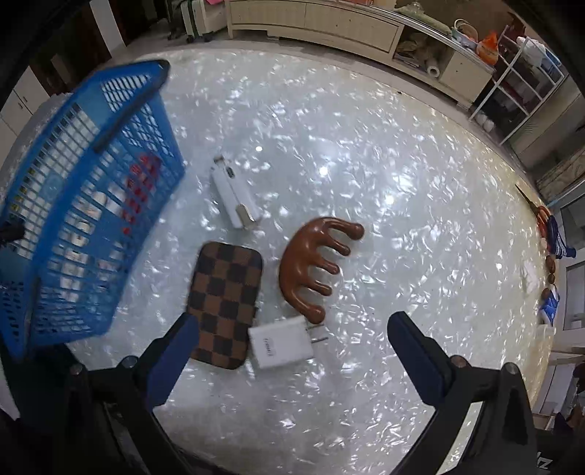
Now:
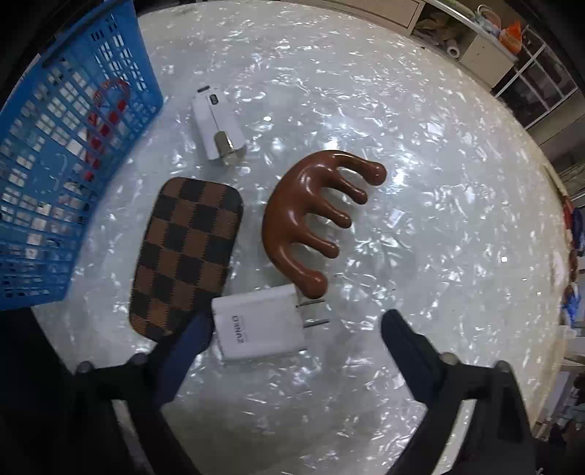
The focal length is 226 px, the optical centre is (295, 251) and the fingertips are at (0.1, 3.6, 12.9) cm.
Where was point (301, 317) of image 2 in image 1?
[309, 337]
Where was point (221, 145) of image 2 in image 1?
[242, 216]
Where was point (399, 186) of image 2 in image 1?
[375, 236]
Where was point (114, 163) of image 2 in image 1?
[148, 221]
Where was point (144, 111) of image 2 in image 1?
[171, 177]
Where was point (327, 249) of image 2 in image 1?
[323, 290]
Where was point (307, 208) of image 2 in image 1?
[308, 262]
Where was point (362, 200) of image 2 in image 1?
[346, 253]
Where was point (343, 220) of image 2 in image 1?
[333, 269]
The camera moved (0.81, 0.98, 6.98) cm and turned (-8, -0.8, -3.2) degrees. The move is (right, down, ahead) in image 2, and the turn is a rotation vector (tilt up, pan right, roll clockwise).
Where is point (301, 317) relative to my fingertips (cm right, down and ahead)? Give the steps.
Same point in image 1: (309, 337)
Lens distortion: too large to triangulate
Depth: about 12.2 cm
Right of the camera = (x - centre x) * depth / focal length = (301 - 295) * 12.2 / 226 = 0.3 cm
Down from the camera = (y - centre y) * depth / focal length = (317 - 251) * 12.2 / 226 = 3.6 cm
Offset = (right, down, depth) - fingertips = (0.3, 3.6, 12.2) - (0.1, 3.6, 12.9) = (0.2, 0.0, -0.7) cm
Between the fingers? yes
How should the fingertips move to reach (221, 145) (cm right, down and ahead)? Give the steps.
Same point in image 1: (242, 216)
Lens distortion: too large to triangulate
Depth: about 15.3 cm
Right of the camera: about -5.7 cm
Down from the camera: about -8.2 cm
Offset = (right, down, depth) - fingertips = (-5.7, -8.2, 15.3) - (0.1, 3.6, 12.9) = (-5.8, -11.8, 2.4) cm
Between the fingers? no
